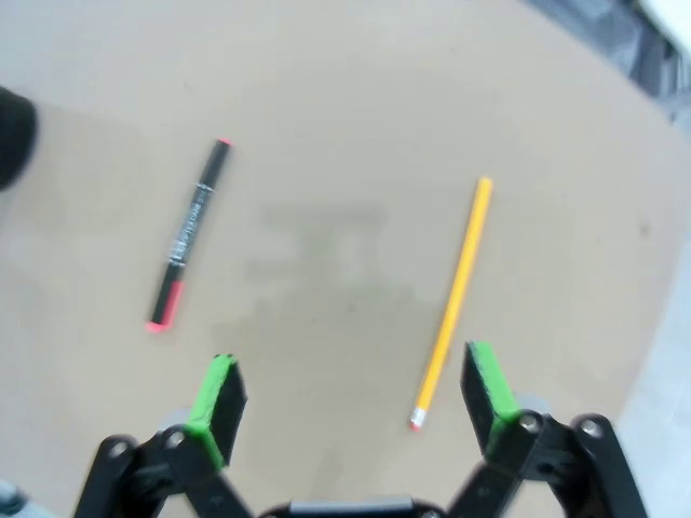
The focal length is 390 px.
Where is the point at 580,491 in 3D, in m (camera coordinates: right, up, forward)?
(0.060, -0.058, 0.076)

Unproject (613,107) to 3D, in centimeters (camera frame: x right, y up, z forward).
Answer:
(24.8, 14.9, 28.2)

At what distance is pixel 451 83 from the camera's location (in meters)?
0.259

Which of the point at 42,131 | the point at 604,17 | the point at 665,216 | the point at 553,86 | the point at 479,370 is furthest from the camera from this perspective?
the point at 604,17

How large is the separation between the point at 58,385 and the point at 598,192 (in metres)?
0.463

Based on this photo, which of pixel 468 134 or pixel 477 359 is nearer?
pixel 477 359

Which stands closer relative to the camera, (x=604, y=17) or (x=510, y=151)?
(x=510, y=151)

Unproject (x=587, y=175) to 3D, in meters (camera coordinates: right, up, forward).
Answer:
(0.202, 0.078, 0.279)

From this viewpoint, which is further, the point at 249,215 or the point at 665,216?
the point at 665,216

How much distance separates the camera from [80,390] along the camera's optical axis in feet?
0.767

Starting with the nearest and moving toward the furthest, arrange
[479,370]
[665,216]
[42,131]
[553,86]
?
[479,370] → [42,131] → [553,86] → [665,216]

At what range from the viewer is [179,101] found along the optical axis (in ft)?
0.765

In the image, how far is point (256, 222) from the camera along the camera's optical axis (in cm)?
24.6

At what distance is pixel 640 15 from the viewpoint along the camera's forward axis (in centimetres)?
121.2

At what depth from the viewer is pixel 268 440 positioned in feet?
0.840

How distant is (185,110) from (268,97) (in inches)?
2.26

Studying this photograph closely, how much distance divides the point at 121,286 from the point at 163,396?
0.082 metres

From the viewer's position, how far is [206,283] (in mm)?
244

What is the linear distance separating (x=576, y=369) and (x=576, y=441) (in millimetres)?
252

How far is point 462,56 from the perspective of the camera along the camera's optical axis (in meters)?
0.259

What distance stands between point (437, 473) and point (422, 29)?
0.344 meters

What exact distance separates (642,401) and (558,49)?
35.6 centimetres

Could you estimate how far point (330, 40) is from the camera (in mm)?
245
